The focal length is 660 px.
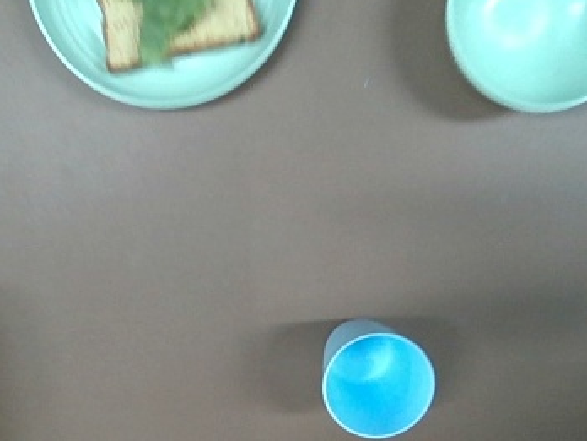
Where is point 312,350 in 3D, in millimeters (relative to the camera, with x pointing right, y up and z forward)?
(15, -107, 536)

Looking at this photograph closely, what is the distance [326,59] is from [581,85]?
0.602ft

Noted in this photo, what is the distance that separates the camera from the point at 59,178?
1.679ft

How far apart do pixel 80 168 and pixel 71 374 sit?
17.2cm

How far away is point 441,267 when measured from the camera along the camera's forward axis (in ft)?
1.758

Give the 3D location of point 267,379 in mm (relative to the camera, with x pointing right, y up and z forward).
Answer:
(-22, -132, 536)

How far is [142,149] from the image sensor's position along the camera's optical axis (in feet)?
1.685

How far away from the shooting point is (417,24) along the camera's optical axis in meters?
0.518

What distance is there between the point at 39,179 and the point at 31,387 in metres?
0.176

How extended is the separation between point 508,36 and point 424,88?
0.224ft

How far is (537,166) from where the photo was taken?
533 millimetres

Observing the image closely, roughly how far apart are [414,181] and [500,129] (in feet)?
0.246

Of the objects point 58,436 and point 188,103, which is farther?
point 58,436

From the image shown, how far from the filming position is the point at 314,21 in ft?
1.684

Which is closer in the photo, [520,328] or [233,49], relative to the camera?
[233,49]

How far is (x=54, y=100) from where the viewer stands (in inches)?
19.93

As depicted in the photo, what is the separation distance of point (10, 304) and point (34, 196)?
3.66 inches

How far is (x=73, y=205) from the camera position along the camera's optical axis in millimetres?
514

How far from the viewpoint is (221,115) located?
1.691 feet

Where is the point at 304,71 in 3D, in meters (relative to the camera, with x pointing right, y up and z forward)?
(0.007, 0.112, 0.516)
